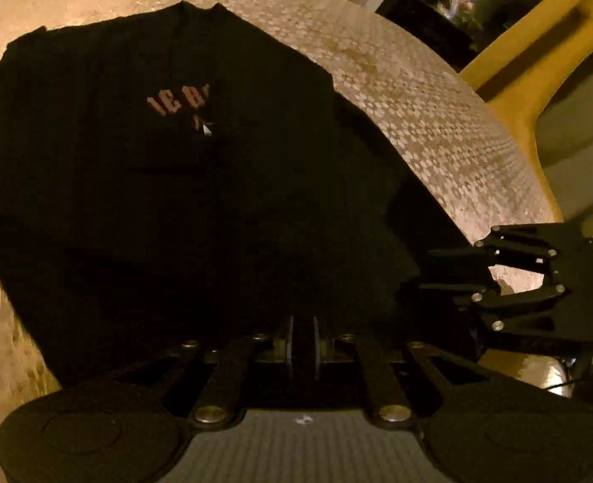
the surface at (388,83) or the surface at (245,124) nearer to camera
Tell me briefly.
Answer:
The surface at (245,124), by the look of it.
Roughly how far is the surface at (283,341) from the surface at (459,264) in the actual scene, in centimeters? Tell me briefly.
Answer:
roughly 16.4 centimetres
So how far away from us is the surface at (283,341) in this picture, in centimeters? Answer in a sentence.
Answer:
The depth is 10.0 centimetres.
What is the distance between the surface at (245,124) and the surface at (306,304), measured point to point, in centimeters? Answer in a sentence.
Answer:
I'd say 13.1 centimetres.
Range to the surface at (470,232), in centimeters? Answer in a sentence.
Answer:
The camera is 30.2 centimetres from the surface at (470,232).
Of the two, the surface at (459,264) and the surface at (209,415), which one is farther back? Answer in a sentence.
Answer:
The farther one is the surface at (459,264).
Please report the distance between the lens and the surface at (306,304). Give it in centimeters. Answer in a sentence.
Answer:
I'd say 17.0 centimetres.
What's the distance between the surface at (470,232) and the surface at (388,83), in centimeters? Tell me briefly.
Answer:
approx 23.6 centimetres
